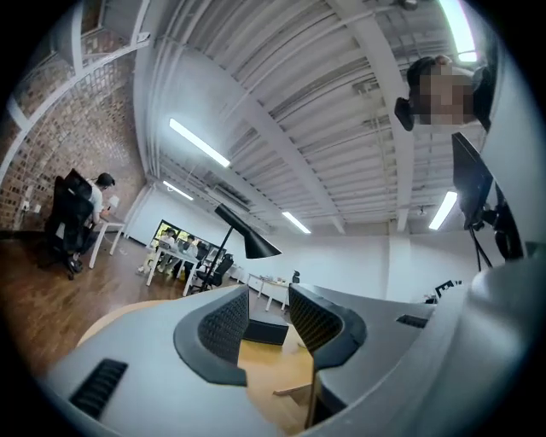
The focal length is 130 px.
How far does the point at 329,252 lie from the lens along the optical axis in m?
4.01

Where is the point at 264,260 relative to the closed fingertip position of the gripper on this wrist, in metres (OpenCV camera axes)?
(-0.372, 1.888, 5.319)

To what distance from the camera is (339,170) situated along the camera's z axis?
2301 millimetres

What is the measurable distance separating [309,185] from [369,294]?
3.28 metres

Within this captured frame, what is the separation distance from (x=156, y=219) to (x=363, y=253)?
747.6 centimetres

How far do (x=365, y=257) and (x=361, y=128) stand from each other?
338.2cm

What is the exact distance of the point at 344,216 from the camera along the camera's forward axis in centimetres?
370.1

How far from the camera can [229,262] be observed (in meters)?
3.14

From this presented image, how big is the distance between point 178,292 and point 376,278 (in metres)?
4.82

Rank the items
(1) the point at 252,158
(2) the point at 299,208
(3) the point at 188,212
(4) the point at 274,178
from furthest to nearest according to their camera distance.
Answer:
(3) the point at 188,212 → (2) the point at 299,208 → (4) the point at 274,178 → (1) the point at 252,158

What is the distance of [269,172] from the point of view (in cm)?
297.8

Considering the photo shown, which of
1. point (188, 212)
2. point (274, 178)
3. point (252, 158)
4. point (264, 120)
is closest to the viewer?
point (264, 120)

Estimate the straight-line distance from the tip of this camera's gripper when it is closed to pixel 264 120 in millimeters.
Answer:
2130

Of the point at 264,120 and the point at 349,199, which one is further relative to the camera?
the point at 349,199

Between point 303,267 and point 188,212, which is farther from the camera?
point 188,212

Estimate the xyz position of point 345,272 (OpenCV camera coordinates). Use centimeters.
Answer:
(215.8, 168.1, 335.7)

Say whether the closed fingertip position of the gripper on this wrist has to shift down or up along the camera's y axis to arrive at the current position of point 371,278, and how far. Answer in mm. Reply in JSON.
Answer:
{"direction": "down", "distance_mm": 1663}

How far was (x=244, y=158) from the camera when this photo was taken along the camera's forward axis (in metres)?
2.76

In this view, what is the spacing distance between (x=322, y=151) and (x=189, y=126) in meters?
2.77

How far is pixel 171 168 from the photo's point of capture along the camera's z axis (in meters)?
3.59

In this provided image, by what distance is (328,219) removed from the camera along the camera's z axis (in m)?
4.07

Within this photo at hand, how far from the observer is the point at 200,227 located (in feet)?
17.18

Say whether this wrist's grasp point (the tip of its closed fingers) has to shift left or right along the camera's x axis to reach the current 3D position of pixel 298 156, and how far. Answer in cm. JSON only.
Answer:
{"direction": "right", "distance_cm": 44.3}

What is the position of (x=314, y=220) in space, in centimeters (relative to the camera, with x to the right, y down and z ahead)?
(146.0, 15.6, 445.1)

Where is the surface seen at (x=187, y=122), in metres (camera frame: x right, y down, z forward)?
(-1.812, -1.981, 2.060)

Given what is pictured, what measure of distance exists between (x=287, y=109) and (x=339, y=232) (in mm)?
3936

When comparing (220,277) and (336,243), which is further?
(336,243)
